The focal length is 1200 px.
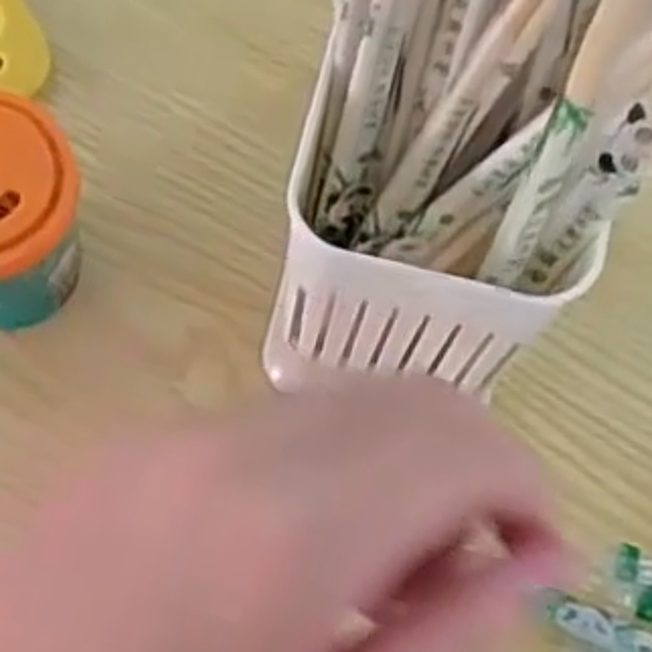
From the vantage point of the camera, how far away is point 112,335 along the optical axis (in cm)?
40.5

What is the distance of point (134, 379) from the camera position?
0.398 metres

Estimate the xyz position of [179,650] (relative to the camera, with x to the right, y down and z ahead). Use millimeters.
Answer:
(-28, 62, 225)

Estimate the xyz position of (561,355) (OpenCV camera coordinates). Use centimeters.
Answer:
(7.9, 1.0, 42.3)

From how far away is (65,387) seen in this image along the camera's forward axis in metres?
0.404

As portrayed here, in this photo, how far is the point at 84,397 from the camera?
0.402 metres

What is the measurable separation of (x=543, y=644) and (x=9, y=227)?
20.9cm

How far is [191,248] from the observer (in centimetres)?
41.5

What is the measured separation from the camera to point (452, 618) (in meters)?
0.244

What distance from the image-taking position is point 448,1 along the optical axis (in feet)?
0.959

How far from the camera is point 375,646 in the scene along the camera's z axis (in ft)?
0.781

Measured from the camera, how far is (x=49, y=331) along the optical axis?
0.408 m

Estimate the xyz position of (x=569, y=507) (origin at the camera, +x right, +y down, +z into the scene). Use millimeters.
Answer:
(77, 59, 398)

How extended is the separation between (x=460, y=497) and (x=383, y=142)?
4.83 inches
